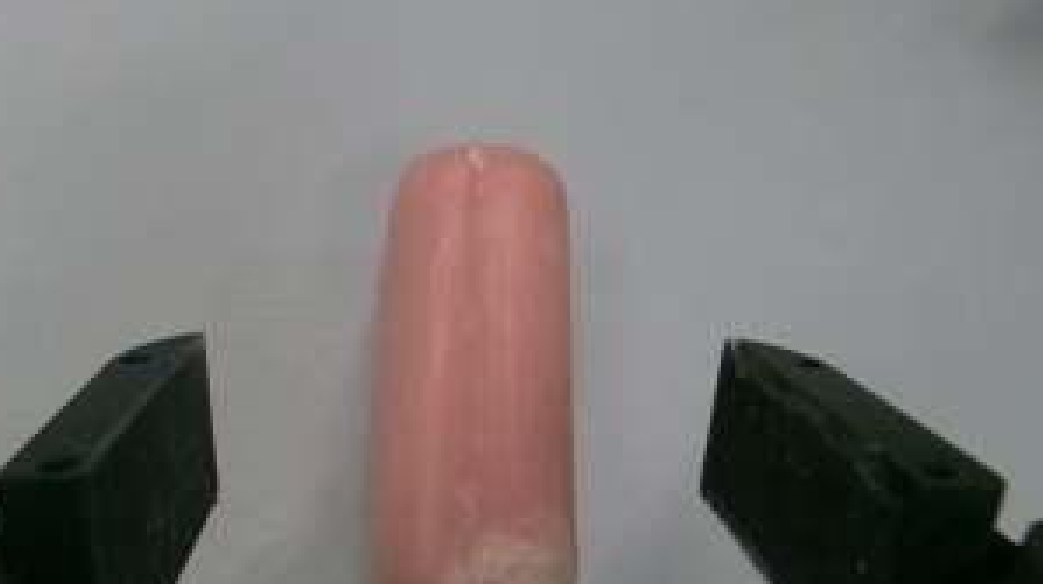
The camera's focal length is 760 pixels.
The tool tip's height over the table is 2.3in.
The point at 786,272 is 0.0in above the table.
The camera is 6.3in above the table.
